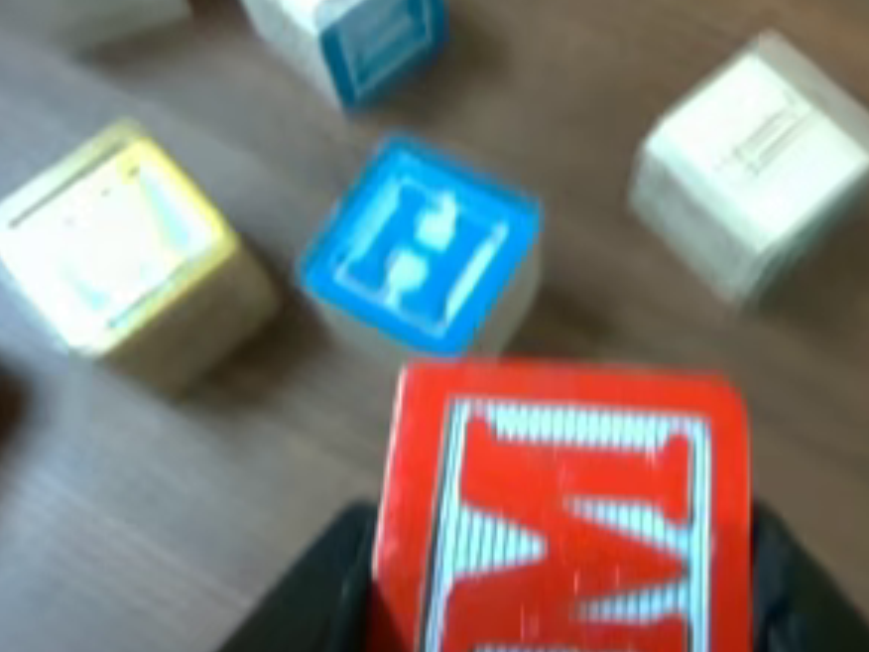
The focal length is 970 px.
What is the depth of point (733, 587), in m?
0.080
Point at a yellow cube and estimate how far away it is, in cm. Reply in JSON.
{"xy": [135, 272], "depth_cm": 16.4}
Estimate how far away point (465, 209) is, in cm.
16.9
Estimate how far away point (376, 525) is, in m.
0.085
